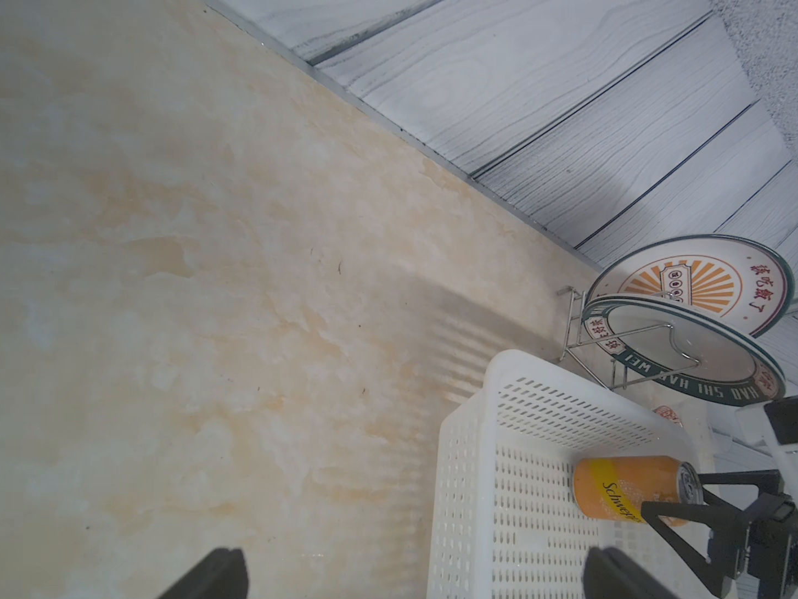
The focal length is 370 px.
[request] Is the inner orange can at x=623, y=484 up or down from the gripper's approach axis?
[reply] down
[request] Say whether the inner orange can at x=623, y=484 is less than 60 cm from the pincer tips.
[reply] yes
